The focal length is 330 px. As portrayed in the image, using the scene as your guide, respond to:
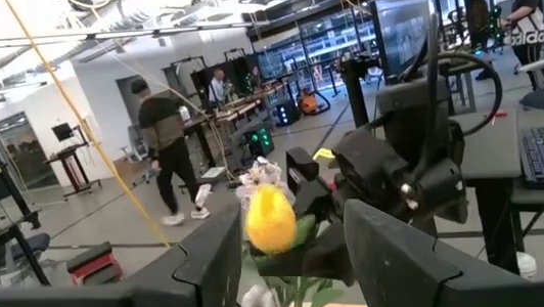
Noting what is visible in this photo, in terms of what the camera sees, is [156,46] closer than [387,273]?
No

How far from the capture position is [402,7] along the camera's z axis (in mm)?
1073

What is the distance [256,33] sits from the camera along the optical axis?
5.590 meters

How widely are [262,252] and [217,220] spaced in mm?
183

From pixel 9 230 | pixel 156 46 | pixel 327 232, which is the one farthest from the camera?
pixel 156 46

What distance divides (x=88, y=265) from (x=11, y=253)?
0.700 metres

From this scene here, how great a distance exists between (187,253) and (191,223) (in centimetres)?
365.0

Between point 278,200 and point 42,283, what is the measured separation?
2973 millimetres

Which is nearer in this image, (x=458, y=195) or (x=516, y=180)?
(x=458, y=195)

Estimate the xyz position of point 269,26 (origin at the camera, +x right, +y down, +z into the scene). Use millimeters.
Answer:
(-49, -2139, 5547)

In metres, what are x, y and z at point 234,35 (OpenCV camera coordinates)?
(-0.640, -2.008, 5.594)

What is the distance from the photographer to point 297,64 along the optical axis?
564.3 cm

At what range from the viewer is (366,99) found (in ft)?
3.756

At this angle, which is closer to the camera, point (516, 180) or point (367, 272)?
point (367, 272)

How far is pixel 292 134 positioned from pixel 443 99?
16.287 ft

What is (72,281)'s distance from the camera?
2.769m

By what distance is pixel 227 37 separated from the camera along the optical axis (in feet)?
18.286

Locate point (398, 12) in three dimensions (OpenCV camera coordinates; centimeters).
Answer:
(38.8, -43.4, 102.8)

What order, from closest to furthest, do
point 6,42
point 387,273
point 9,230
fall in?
point 387,273 → point 9,230 → point 6,42

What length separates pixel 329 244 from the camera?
0.261m

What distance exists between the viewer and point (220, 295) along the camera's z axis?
7.3 cm

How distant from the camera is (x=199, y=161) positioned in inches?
184.60

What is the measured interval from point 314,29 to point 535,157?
488.3 cm
